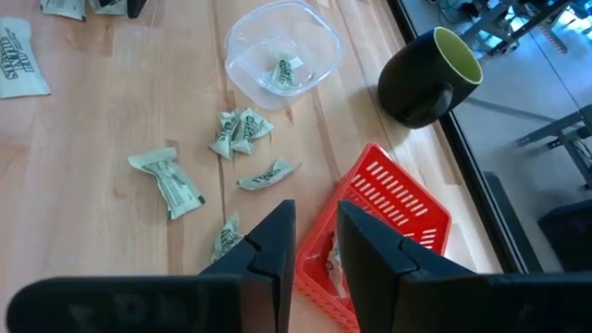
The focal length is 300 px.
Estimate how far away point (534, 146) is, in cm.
268.5
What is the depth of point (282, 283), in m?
0.066
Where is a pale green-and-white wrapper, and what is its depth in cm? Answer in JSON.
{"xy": [183, 198], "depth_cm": 23.4}
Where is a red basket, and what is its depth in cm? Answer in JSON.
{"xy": [376, 185], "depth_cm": 31.0}
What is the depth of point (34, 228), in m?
0.189
